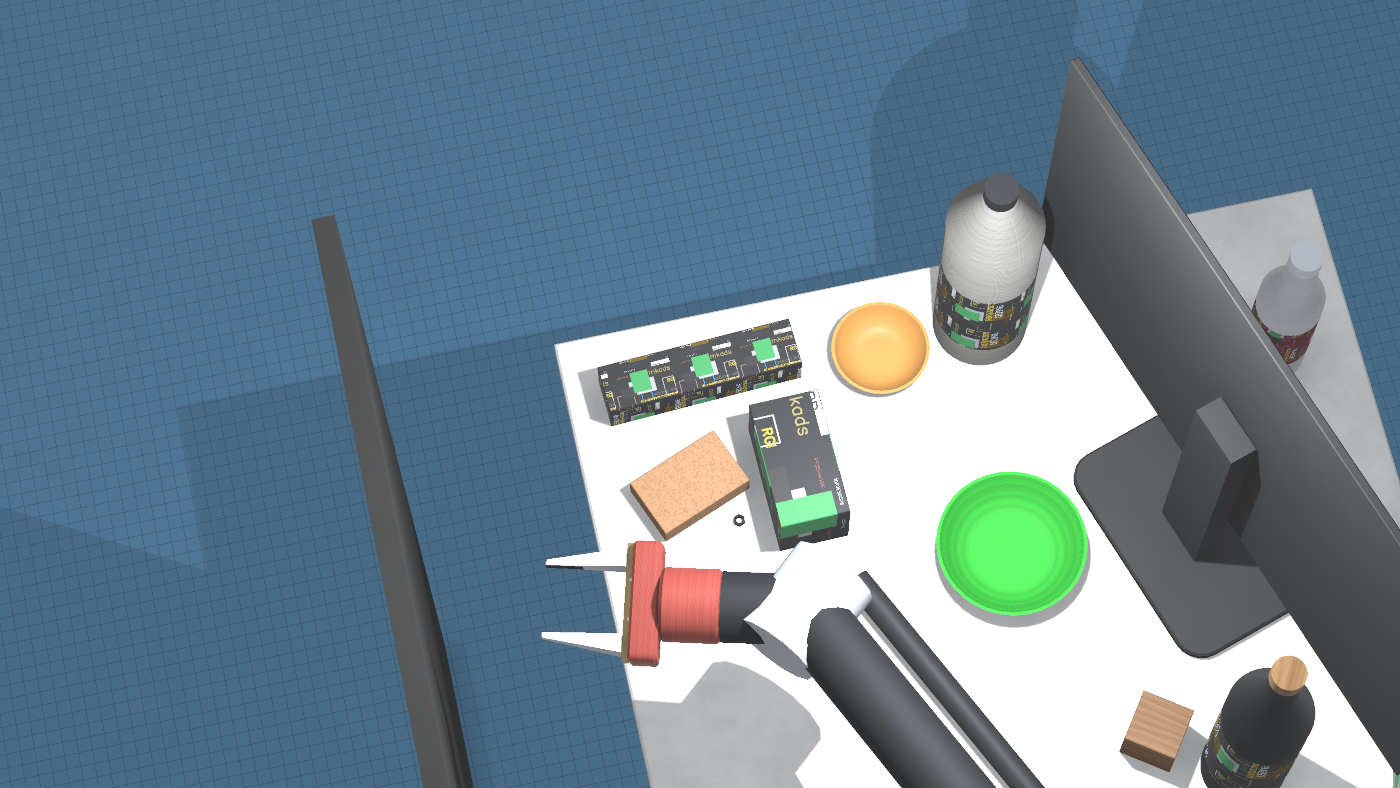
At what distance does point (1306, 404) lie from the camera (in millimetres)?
2976

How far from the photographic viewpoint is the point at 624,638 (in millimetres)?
3155

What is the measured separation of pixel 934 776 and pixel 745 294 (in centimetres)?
151.4

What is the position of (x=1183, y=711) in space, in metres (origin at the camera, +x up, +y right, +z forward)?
(-0.282, 0.429, 3.304)

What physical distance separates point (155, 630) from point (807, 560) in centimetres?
140.0

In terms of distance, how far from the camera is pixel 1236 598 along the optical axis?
11.091 feet

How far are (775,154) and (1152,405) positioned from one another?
4.086 feet

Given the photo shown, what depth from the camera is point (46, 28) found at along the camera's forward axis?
181.05 inches

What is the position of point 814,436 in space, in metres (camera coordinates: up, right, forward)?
(-0.039, 0.104, 3.374)

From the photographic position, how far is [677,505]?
3.401 m

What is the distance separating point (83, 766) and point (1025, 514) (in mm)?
1358

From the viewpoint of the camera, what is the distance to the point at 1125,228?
317.6 cm

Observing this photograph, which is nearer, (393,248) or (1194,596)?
(1194,596)

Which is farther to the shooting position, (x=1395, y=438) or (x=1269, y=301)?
(x=1395, y=438)

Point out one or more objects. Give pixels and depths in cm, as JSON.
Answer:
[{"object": "block", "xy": [1156, 731], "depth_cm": 329.8}, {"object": "bowl", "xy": [880, 347], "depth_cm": 347.5}]

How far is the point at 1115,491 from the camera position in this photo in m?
3.417

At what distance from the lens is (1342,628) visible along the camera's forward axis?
125.10 inches
